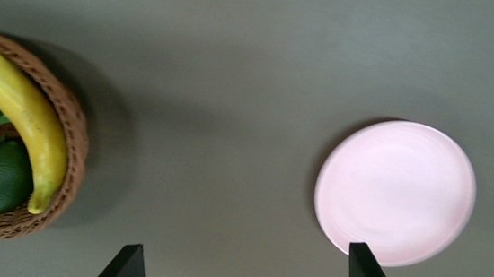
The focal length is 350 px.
From the wrist camera's view, if the gripper slides right, is it moving away from or toward the banana? away from
Reading the photo left to right like a line of English text, do you come to the banana before or after the photo's centre? before
